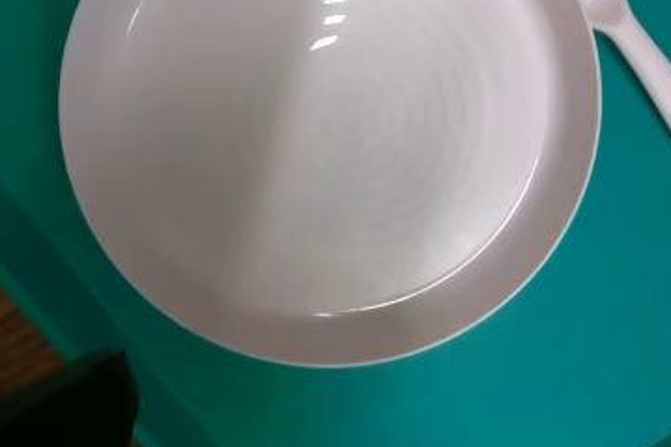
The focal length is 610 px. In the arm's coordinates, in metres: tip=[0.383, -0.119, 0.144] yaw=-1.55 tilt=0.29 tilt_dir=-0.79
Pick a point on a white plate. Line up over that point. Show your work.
White plate: pixel (331, 86)
Going straight down, the gripper lands at: (342, 158)
Gap right in the picture ≈ -0.003 m
Gap up in the picture ≈ 0.027 m
Picture right, in the arm's axes = (cos(yaw), sin(yaw)) = (cos(-1.55), sin(-1.55)) = (0.021, -1.000)
Picture up, in the arm's axes = (-sin(yaw), cos(yaw)) = (1.000, 0.021)
Move = gap right × picture right + gap up × picture up = -0.003 × (0.021, -1.000) + 0.027 × (1.000, 0.021) = (0.027, 0.004) m
New position = tip + move = (0.383, -0.119) + (0.027, 0.004) = (0.410, -0.115) m
Length of the move = √(0.027² + 0.004²) = 0.027 m
Lined up to begin with (within 0.02 m)? 0.027 ≥ 0.02, so no
